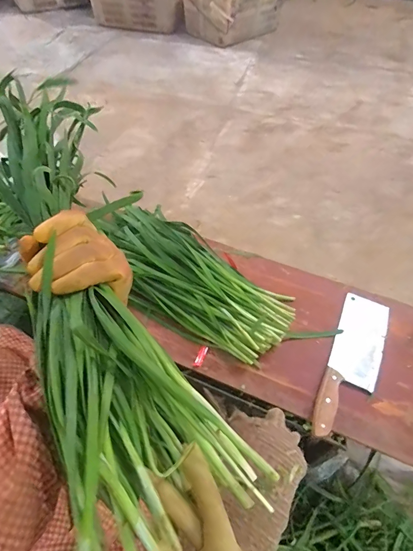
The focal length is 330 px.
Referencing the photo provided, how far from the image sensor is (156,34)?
92.85 inches

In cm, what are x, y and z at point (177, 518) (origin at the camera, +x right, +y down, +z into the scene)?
(-2.2, 18.8, 25.7)

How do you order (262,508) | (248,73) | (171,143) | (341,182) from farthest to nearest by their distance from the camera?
(248,73)
(171,143)
(341,182)
(262,508)

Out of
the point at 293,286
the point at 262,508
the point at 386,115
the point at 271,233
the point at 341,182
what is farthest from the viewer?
the point at 386,115

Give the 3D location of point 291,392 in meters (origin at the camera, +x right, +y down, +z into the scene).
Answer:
(0.147, 0.202, 0.572)

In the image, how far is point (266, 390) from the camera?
1.836 ft

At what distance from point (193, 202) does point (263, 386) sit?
0.923m

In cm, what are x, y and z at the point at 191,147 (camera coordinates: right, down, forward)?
(-7.3, -61.1, 158.9)

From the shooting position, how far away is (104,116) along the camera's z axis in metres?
1.687

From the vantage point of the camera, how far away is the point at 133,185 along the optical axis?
1.402m

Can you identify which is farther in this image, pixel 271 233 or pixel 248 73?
pixel 248 73

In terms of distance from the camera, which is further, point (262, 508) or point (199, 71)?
point (199, 71)

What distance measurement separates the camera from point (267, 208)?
1322 millimetres

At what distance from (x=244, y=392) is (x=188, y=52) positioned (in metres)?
2.390

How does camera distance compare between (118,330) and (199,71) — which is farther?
(199,71)

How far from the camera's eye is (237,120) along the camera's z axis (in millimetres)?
1727

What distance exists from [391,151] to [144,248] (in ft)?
4.920

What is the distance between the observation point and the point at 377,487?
74.1 cm

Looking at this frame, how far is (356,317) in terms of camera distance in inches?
24.38

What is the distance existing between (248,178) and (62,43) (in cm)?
183.9

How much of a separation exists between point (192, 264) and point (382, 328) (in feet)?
1.197

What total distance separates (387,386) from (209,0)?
252.7cm

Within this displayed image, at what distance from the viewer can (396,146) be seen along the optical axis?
1635 mm
